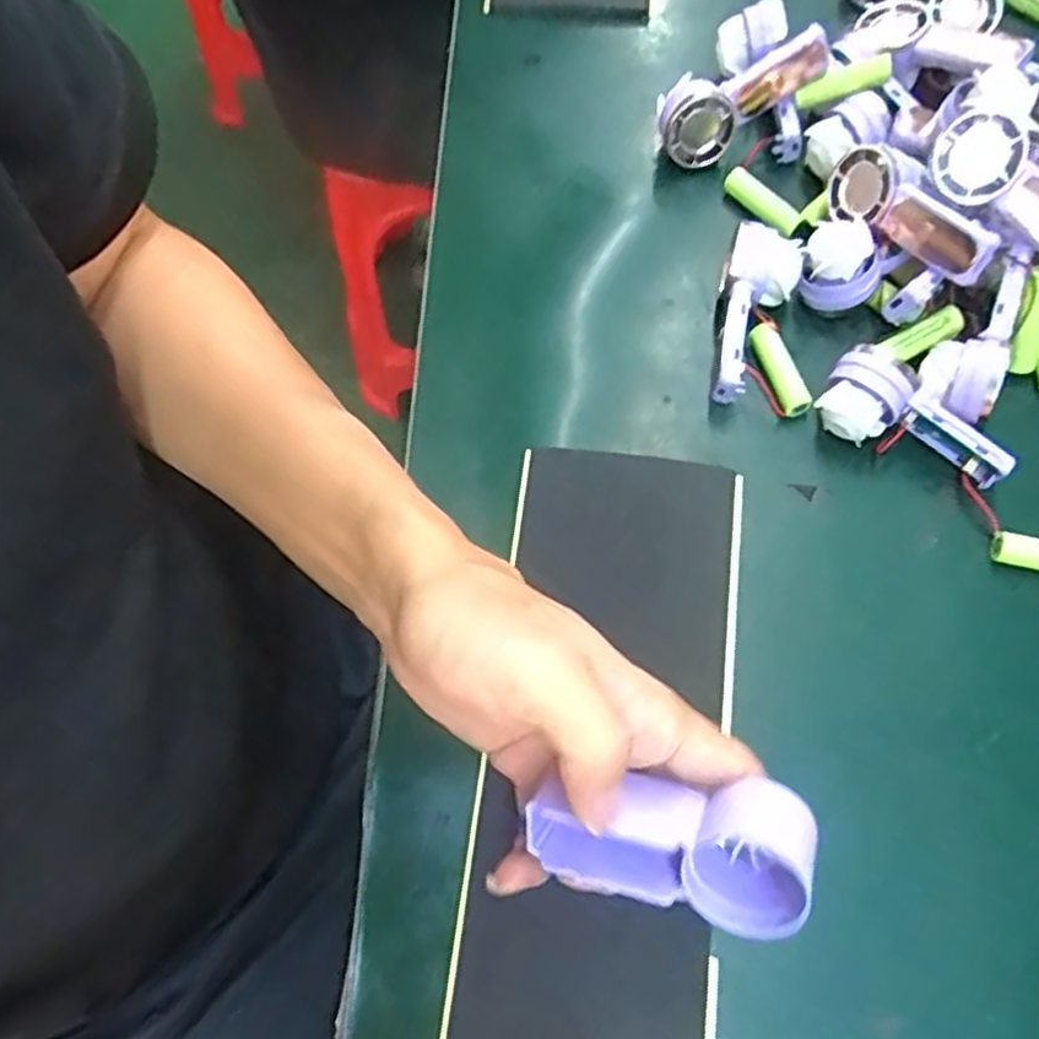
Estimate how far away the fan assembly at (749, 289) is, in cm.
42.6
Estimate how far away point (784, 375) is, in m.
0.419
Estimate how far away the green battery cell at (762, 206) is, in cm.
46.8
